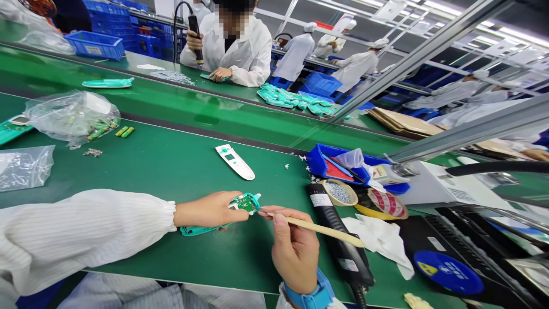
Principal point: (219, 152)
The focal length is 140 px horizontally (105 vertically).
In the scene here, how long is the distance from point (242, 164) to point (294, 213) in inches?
6.58

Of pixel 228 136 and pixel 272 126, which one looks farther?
pixel 272 126

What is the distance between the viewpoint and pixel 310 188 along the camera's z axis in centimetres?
30.8

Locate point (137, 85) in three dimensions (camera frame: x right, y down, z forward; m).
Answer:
(-0.312, -0.341, 0.517)

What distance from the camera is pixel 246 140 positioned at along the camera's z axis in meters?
0.388

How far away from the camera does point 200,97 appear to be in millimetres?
1003

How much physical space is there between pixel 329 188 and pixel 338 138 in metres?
0.490

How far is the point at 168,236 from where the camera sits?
219mm

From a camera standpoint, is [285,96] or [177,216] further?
[285,96]

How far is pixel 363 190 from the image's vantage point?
1.064 feet

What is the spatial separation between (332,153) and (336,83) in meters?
3.039

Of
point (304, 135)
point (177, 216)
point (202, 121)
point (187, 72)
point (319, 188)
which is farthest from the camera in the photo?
point (202, 121)

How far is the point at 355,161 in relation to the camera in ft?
1.071

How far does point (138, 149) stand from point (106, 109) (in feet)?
0.417

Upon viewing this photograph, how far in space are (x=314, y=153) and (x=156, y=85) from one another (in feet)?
2.389

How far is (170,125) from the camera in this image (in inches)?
14.91

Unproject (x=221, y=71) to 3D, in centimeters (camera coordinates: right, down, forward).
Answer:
(0.8, -53.1, 66.3)

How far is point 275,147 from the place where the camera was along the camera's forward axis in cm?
40.2

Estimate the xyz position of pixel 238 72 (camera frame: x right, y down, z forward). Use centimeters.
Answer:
(9.2, -52.2, 66.1)

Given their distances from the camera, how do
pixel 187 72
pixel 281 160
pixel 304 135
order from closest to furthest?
pixel 281 160, pixel 304 135, pixel 187 72

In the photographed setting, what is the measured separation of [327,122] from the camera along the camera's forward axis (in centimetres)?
64.7

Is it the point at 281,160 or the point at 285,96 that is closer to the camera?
the point at 281,160

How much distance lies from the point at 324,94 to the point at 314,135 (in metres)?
2.567
